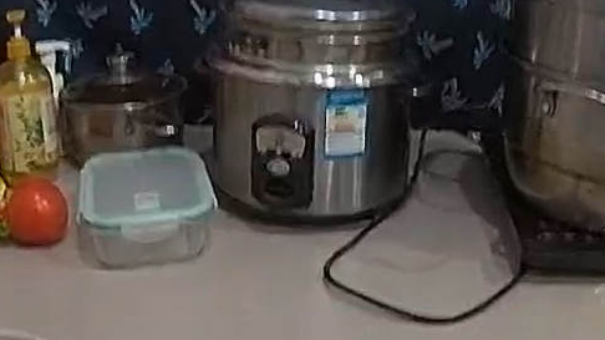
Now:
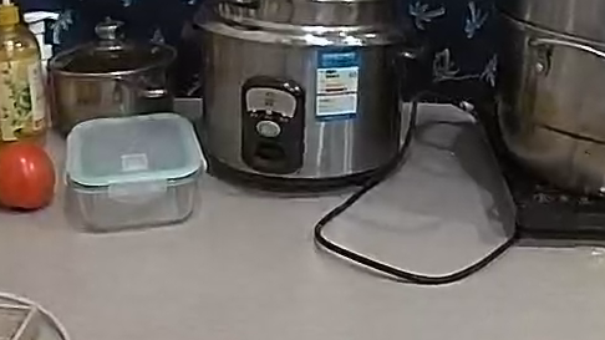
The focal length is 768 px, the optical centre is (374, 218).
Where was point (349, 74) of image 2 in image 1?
[357, 113]
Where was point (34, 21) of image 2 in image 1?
[45, 53]
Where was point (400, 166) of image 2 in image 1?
[407, 200]
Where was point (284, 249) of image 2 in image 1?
[293, 288]
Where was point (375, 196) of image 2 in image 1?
[382, 232]
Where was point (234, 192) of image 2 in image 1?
[245, 228]
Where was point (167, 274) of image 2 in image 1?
[179, 313]
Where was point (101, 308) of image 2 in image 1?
out of view
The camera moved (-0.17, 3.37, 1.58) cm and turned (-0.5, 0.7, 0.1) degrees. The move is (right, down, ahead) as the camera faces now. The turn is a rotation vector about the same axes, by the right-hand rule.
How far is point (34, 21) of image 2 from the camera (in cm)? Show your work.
Match in image 1: (45, 53)
Lens distortion: too large to triangulate
Depth by eye ≈ 98.9 cm
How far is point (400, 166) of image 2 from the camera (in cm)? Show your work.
Match in image 1: (407, 200)
Lens distortion: small
Without the rotation = (407, 200) rotated by (0.5, -0.7, -0.1) degrees = (398, 193)
Disparity in y = 193 − 166 = 27 px
Pixels from centre = 193 − 218 = -25 px
Depth = (focal length × move down − pixels from centre × move ahead) / disparity = (768 × 3.37 − (-25) × 1.58) / 27 = (2588.16 − (-39.5)) / 27 = 2627.66 / 27 = 97.3 cm
